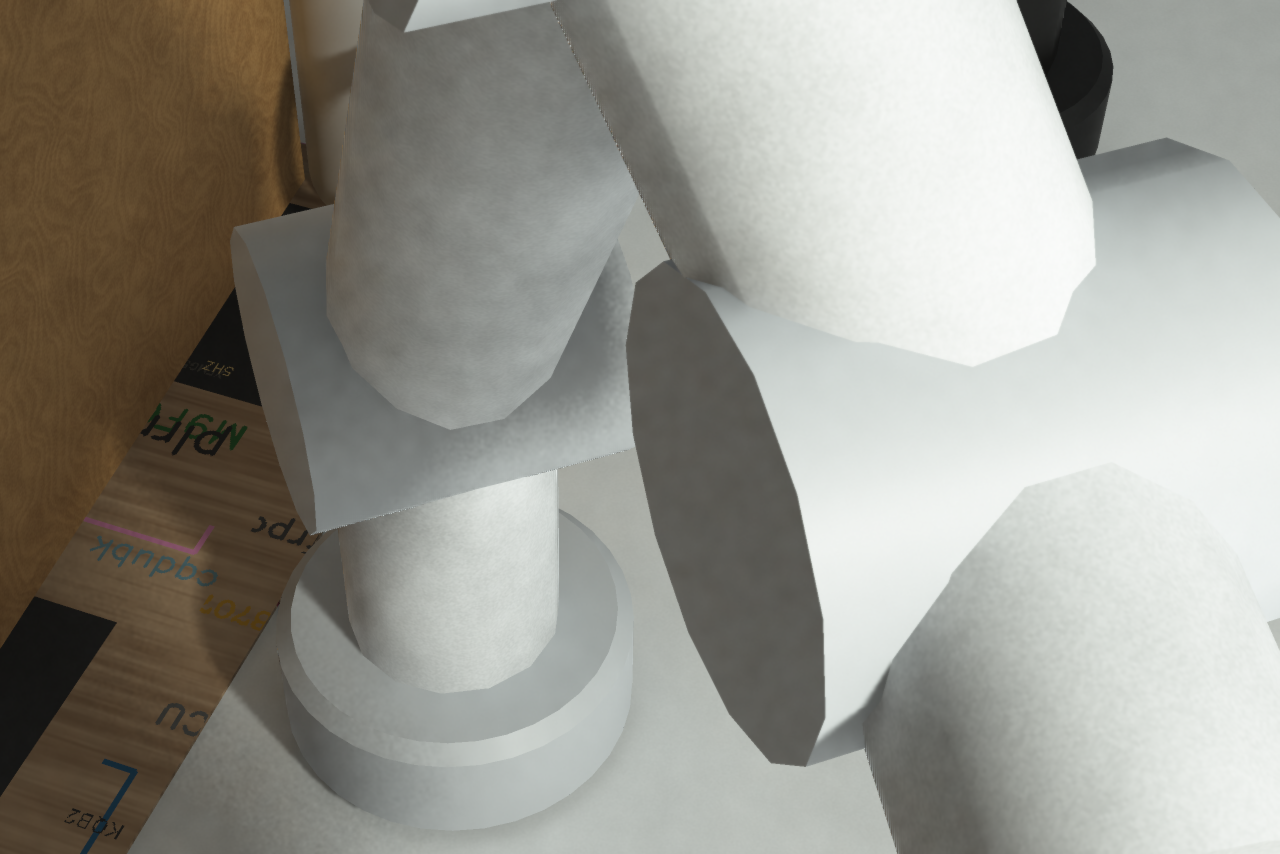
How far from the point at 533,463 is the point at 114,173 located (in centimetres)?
17.3

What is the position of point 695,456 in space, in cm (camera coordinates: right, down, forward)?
(0.7, 0.4, 28.9)

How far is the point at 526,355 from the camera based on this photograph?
416 millimetres

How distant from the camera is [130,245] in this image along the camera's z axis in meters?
0.597

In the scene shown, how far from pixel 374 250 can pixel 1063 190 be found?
0.491ft

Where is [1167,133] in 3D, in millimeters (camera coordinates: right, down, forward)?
(174, -97, 734)

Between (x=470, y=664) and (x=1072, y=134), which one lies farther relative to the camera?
(x=1072, y=134)

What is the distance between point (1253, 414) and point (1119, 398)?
0.018 metres

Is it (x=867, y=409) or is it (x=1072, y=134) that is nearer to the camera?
(x=867, y=409)

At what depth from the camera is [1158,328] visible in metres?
0.269

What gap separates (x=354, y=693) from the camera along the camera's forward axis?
0.530 m

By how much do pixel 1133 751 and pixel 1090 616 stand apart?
1.7 centimetres

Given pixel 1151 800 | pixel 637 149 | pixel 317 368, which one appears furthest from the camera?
pixel 317 368

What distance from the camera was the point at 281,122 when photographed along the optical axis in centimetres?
67.9

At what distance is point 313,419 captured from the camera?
441 mm

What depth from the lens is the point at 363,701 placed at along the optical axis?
0.528 meters

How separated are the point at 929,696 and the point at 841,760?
308 millimetres

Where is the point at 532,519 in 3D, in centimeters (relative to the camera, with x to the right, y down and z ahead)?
(-2.4, 2.1, 50.0)

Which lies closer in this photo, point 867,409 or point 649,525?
point 867,409

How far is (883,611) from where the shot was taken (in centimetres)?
25.9

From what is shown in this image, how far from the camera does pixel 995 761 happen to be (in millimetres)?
250

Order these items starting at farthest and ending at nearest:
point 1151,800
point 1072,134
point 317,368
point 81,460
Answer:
point 1072,134
point 81,460
point 317,368
point 1151,800

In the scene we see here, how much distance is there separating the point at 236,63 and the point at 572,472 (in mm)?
152
